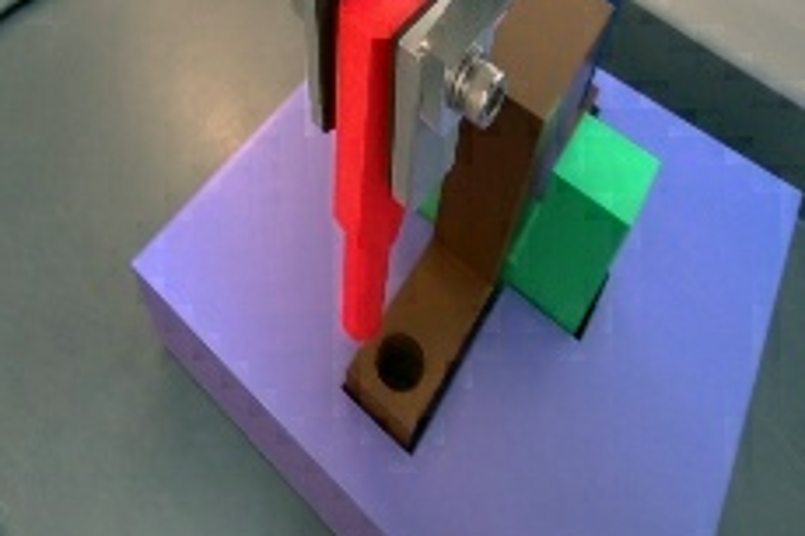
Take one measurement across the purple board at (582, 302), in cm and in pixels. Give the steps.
True size ≈ 24.2 cm
Edges: (338, 529), (739, 158)
Apparent size = √((739 − 338)² + (529 − 158)²) = 546 px
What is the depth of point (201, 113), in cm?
35.2
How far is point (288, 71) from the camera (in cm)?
37.3
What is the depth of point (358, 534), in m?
0.212
